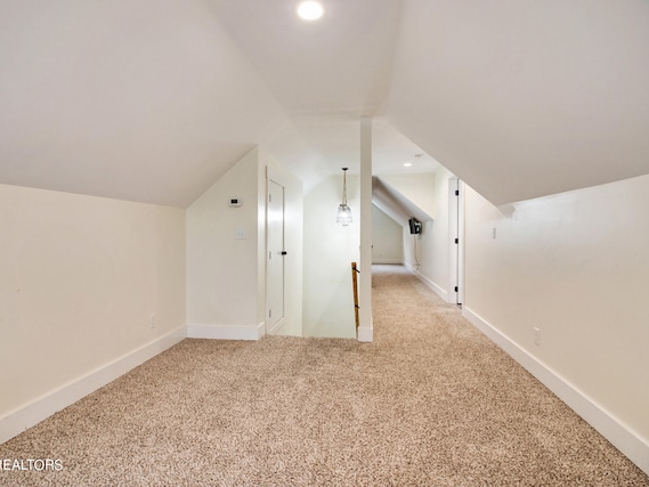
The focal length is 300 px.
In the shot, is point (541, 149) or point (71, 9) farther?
point (541, 149)

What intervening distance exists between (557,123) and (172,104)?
2160 mm

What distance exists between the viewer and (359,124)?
329cm

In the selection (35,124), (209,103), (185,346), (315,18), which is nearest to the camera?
(35,124)

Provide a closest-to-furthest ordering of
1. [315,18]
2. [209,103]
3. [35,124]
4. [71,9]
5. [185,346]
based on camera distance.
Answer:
1. [71,9]
2. [35,124]
3. [315,18]
4. [209,103]
5. [185,346]

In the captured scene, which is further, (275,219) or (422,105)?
(275,219)

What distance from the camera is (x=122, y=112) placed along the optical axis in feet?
5.52

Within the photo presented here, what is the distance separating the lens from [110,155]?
6.18ft

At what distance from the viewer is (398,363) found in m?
2.59

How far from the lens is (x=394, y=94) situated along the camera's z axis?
254 cm

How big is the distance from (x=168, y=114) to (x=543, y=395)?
3.16 meters

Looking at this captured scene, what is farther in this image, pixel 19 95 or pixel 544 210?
pixel 544 210

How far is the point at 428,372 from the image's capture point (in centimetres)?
243

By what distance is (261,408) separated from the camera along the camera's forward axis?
75.1 inches

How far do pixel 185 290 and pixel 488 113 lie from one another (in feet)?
10.2

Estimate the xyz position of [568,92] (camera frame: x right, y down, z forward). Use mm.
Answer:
(1013, -624, 1234)

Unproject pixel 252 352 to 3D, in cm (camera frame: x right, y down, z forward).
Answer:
(-68, 104, 282)

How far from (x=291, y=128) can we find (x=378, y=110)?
39.3 inches

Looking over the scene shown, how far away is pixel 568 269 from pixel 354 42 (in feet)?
6.75

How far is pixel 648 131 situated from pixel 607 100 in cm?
21

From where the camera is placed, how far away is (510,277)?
9.19 feet

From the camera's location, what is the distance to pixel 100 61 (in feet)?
4.54

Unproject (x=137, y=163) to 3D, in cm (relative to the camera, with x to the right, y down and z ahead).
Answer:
(-131, -56, 210)
